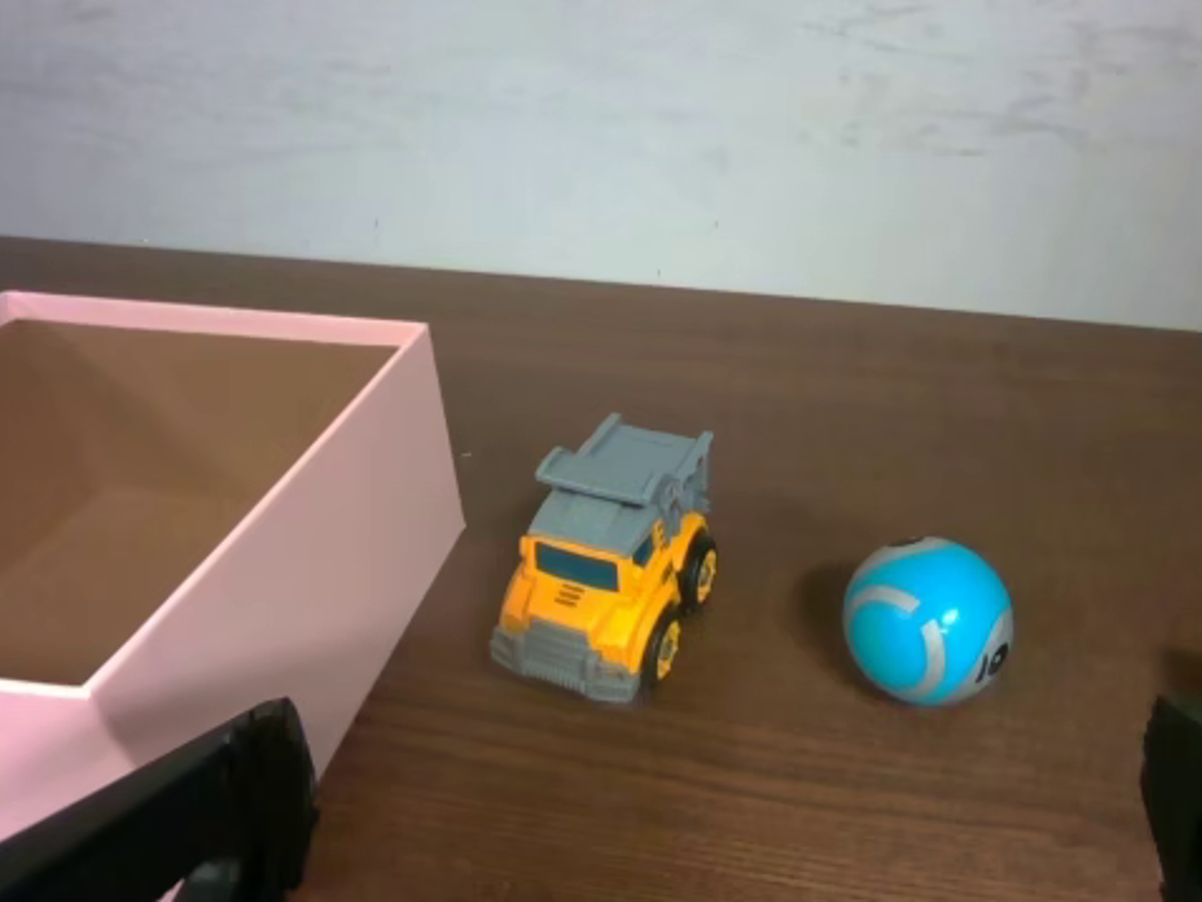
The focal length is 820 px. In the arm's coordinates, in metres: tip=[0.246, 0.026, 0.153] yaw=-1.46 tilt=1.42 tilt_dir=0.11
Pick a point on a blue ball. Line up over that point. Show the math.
Blue ball: pixel (928, 621)
Going straight down, the gripper lands: below the image
Gap right in the image ≈ 0.077 m
Gap up in the image ≈ 0.136 m
Image right, in the arm's axes = (cos(yaw), sin(yaw)) = (cos(-1.46), sin(-1.46)) = (0.111, -0.994)
Image up, in the arm's axes = (-sin(yaw), cos(yaw)) = (0.994, 0.111)
Move = gap right × image right + gap up × image up = 0.077 × (0.111, -0.994) + 0.136 × (0.994, 0.111) = (0.144, -0.061) m
Goal = tip + move = (0.246, 0.026) + (0.144, -0.061) = (0.390, -0.035) m
Length of the move = √(0.144² + (-0.061)²) = 0.156 m
Lined up to begin with (within 0.02 m)? 0.156 ≥ 0.02, so no
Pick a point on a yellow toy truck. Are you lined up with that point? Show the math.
Yellow toy truck: pixel (608, 563)
Going straight down, the gripper lands: below the image
Gap right in the image ≈ -0.031 m
Gap up in the image ≈ 0.149 m
Image right, in the arm's axes = (cos(yaw), sin(yaw)) = (cos(-1.46), sin(-1.46)) = (0.111, -0.994)
Image up, in the arm's axes = (-sin(yaw), cos(yaw)) = (0.994, 0.111)
Move = gap right × image right + gap up × image up = -0.031 × (0.111, -0.994) + 0.149 × (0.994, 0.111) = (0.145, 0.047) m
Goal = tip + move = (0.246, 0.026) + (0.145, 0.047) = (0.391, 0.073) m
Length of the move = √(0.145² + 0.047²) = 0.152 m
Lined up (within 0.02 m)? 0.152 ≥ 0.02, so no
